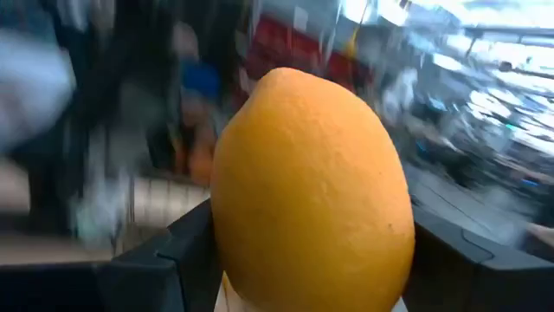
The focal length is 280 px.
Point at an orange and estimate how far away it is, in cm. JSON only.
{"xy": [312, 208], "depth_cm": 6.3}
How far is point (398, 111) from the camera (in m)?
3.65
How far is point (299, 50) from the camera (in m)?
2.89
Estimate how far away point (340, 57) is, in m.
3.12
